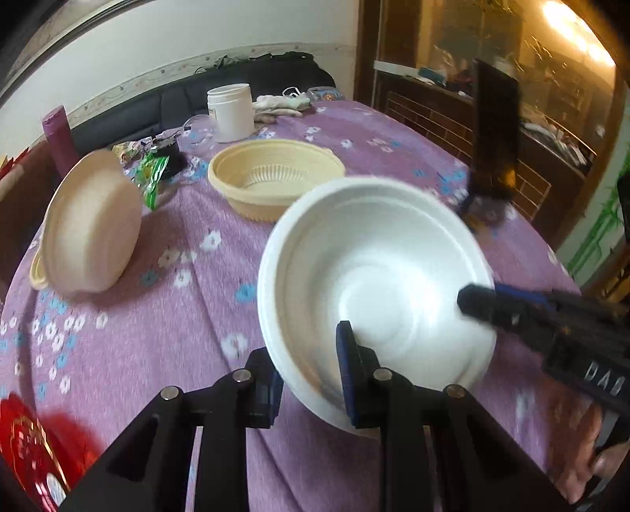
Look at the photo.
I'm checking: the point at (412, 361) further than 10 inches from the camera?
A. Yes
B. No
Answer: B
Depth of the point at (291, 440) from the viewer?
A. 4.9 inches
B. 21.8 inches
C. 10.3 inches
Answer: A
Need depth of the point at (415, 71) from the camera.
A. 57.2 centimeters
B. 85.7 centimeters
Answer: B
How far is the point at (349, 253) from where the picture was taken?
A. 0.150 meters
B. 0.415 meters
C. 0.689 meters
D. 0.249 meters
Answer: A
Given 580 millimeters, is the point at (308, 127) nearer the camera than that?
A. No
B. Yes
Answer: B
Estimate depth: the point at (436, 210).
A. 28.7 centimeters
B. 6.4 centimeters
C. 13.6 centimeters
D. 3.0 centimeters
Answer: C
